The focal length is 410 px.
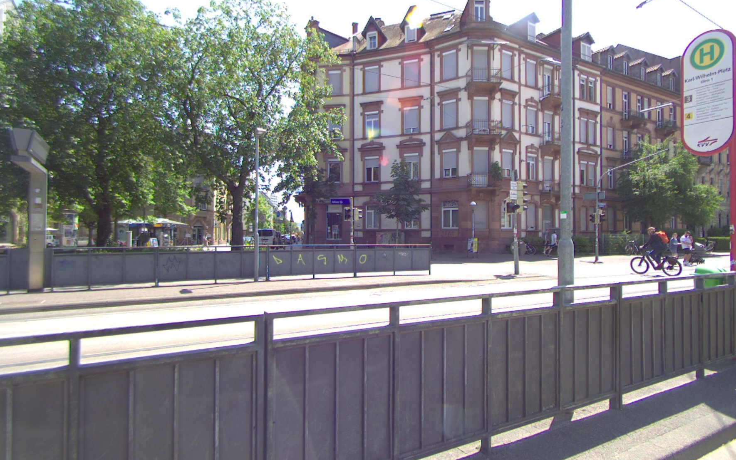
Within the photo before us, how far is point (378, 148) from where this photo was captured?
33.5 metres

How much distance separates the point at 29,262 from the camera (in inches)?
356

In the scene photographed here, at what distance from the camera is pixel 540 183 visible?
109 ft

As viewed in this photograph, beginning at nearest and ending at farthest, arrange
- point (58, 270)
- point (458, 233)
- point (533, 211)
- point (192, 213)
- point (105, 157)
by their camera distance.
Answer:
1. point (58, 270)
2. point (105, 157)
3. point (458, 233)
4. point (533, 211)
5. point (192, 213)

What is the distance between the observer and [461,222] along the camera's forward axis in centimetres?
3034

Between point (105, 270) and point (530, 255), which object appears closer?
point (105, 270)

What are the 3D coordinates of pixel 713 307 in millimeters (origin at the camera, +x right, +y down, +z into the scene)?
(3565, 774, 4280)

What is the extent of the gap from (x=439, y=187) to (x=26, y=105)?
24366 millimetres

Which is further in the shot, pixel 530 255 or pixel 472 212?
pixel 472 212

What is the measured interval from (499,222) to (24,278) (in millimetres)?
28875

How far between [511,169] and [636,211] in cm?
1185

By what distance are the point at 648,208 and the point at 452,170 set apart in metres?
16.4

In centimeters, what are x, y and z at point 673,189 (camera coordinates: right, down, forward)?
(2499, -321, 3386)

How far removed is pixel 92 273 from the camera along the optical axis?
9571 mm

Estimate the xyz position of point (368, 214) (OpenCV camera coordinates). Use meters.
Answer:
(0.07, -1.23, 34.18)

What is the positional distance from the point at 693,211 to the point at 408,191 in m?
23.0

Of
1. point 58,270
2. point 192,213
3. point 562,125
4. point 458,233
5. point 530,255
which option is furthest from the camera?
point 192,213

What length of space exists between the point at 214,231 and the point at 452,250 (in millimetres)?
50307

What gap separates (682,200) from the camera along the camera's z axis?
3340 cm

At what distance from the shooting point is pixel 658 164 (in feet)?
110

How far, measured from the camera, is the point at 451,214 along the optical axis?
3143 centimetres

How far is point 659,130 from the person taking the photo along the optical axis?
41647 mm
